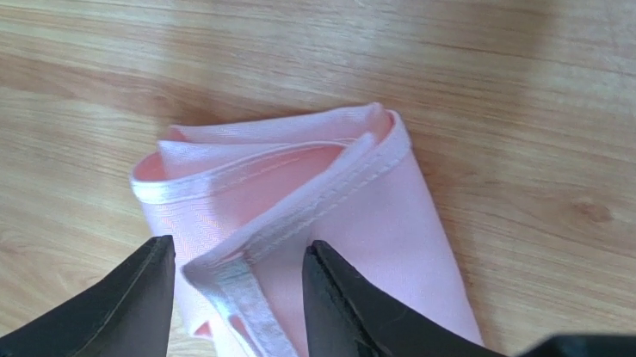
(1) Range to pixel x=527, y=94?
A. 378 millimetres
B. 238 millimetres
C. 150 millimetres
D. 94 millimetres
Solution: C
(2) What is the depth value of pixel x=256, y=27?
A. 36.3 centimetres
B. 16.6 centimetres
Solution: B
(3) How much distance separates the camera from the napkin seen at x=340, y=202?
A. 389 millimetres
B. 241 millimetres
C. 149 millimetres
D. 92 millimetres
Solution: C
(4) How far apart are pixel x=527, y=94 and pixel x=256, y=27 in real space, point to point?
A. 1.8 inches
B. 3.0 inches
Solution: B
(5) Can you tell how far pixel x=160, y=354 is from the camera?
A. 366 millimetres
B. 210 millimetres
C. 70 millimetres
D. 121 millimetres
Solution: D
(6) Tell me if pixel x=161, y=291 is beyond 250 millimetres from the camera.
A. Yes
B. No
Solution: B
